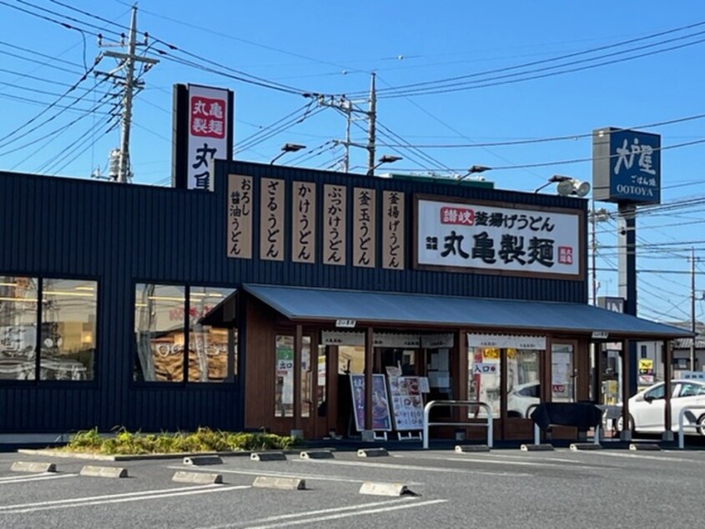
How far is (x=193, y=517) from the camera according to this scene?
977 centimetres

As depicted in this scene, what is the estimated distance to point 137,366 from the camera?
69.7 feet

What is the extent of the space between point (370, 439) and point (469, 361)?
3.28 meters

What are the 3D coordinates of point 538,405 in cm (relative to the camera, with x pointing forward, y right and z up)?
(2240, 362, -275)

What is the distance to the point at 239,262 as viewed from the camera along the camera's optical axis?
22345 millimetres

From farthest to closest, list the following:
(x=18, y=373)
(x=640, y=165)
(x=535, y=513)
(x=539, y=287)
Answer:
1. (x=640, y=165)
2. (x=539, y=287)
3. (x=18, y=373)
4. (x=535, y=513)

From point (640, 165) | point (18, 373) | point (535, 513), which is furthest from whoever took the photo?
point (640, 165)

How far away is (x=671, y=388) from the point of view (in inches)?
1033

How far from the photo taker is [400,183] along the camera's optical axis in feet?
79.9

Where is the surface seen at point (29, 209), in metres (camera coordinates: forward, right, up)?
(20.56, -5.76, 0.99)

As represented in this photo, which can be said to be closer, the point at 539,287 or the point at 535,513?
the point at 535,513

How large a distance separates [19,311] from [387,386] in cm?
762

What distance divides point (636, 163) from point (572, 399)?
38.5 ft

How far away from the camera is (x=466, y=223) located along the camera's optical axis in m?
25.1

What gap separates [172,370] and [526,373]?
26.2ft

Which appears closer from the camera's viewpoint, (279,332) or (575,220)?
(279,332)

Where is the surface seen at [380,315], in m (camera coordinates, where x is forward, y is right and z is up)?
(21.73, 0.52, -0.97)

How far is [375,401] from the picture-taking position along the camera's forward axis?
76.6ft

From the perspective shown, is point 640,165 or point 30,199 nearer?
point 30,199

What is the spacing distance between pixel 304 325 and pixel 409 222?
341cm

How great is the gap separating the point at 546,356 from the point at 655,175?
12699 millimetres

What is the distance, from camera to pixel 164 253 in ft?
70.8

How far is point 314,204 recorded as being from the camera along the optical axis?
2323 centimetres
